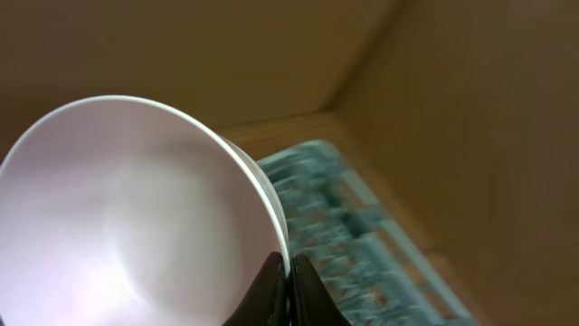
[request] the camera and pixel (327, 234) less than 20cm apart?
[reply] No
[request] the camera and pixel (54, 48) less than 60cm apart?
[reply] Yes
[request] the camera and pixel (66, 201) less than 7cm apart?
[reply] No
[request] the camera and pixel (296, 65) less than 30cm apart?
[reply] No
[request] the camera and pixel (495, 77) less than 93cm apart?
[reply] Yes
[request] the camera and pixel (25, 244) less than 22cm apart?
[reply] Yes
